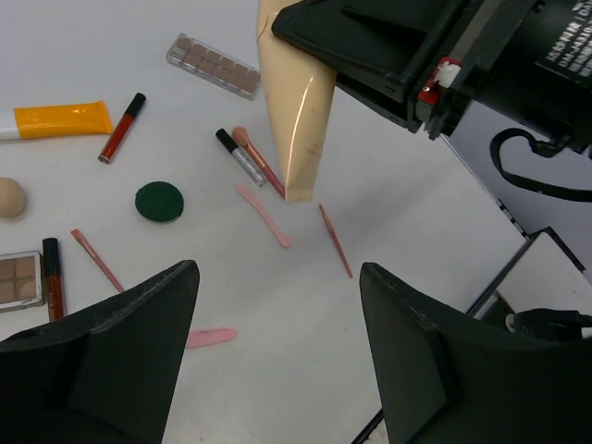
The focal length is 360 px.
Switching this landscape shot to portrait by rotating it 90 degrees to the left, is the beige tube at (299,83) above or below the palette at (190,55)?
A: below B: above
B
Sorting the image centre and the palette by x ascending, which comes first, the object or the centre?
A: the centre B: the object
B
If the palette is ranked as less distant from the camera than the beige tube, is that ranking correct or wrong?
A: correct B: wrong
B
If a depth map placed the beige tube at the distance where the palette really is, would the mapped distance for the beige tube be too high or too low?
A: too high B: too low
A
